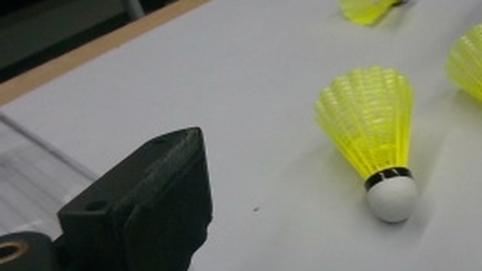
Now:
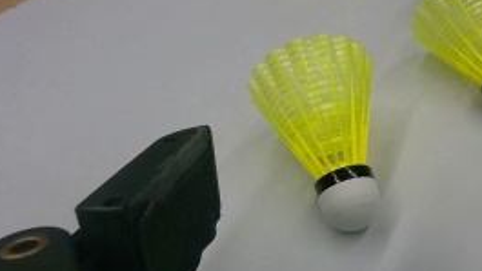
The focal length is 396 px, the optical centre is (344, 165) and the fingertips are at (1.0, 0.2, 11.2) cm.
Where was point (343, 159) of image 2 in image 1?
[389, 162]
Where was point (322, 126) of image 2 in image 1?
[373, 136]
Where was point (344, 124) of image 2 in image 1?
[391, 135]
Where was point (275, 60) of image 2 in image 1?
[338, 85]
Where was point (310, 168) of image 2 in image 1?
[361, 170]
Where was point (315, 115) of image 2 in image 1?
[368, 127]
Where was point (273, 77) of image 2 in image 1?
[336, 98]
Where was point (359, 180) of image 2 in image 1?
[401, 179]
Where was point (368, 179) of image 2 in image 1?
[408, 179]
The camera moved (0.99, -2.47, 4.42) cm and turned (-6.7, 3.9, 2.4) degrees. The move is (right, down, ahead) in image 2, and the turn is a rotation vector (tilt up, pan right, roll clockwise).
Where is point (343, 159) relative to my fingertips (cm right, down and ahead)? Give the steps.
Match in image 1: (389, 162)
Lens distortion: small
Corrected for the turn = (389, 162) rotated by (6.7, -3.9, -2.4) degrees = (361, 114)
Shift in y = 114 - 159 = -45 px
Pixels from centre = 114 - 165 = -51 px
Depth = (focal length * move down - pixels from centre * move ahead) / shift = (396 * (-2.47) - (-51) * 4.42) / (-45) = (-978.12 - (-225.42)) / (-45) = -752.7 / (-45) = 16.7 cm
Right of the camera = (x - centre x) * depth / focal length = (343 - 344) * 16.7 / 396 = 0.0 cm
Down from the camera = (y - centre y) * depth / focal length = (159 - 165) * 16.7 / 396 = -0.3 cm
Offset = (right, down, depth) - fingertips = (0.0, -0.3, 16.7) - (1.0, 0.2, 11.2) = (-1.0, -0.5, 5.5) cm
Between the fingers? no
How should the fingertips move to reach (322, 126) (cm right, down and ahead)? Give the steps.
Match in image 1: (373, 136)
Lens distortion: small
Corrected for the turn = (373, 136) rotated by (6.7, -3.9, -2.4) degrees = (344, 88)
Shift in y = 88 - 126 = -38 px
Pixels from centre = 88 - 165 = -77 px
Depth = (focal length * move down - pixels from centre * move ahead) / shift = (396 * (-2.47) - (-77) * 4.42) / (-38) = (-978.12 - (-340.34)) / (-38) = -637.78 / (-38) = 16.8 cm
Right of the camera = (x - centre x) * depth / focal length = (322 - 344) * 16.8 / 396 = -0.9 cm
Down from the camera = (y - centre y) * depth / focal length = (126 - 165) * 16.8 / 396 = -1.7 cm
Offset = (right, down, depth) - fingertips = (-0.9, -1.7, 16.8) - (1.0, 0.2, 11.2) = (-1.9, -1.9, 5.6) cm
Between the fingers? no
